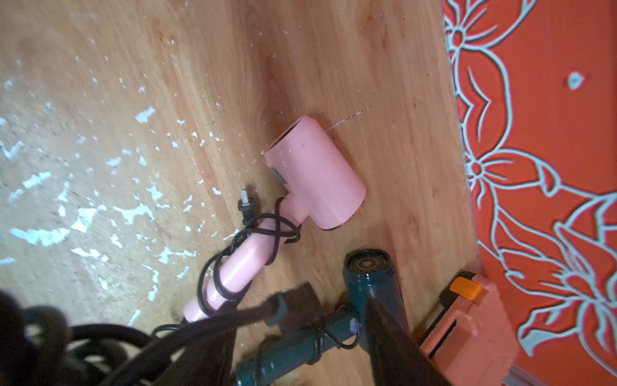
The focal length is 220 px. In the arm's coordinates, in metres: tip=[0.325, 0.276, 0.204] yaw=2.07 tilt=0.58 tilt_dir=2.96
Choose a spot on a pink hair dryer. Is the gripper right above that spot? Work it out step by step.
Pink hair dryer: pixel (305, 160)
Spot straight below the gripper: (249, 233)
Gap right in the image ≈ 0.051 m
Gap up in the image ≈ 0.075 m
Image right, in the arm's axes = (cos(yaw), sin(yaw)) = (cos(2.07), sin(2.07)) = (-0.479, 0.878)
Image up, in the arm's axes = (-sin(yaw), cos(yaw)) = (-0.878, -0.479)
Move = gap right × image right + gap up × image up = 0.051 × (-0.479, 0.878) + 0.075 × (-0.878, -0.479) = (-0.090, 0.009) m
New position = tip + move = (0.325, 0.276) + (-0.090, 0.009) = (0.235, 0.285) m
Distance to move = √((-0.090)² + 0.009²) = 0.090 m
Lined up (within 0.02 m)? 0.090 ≥ 0.02, so no
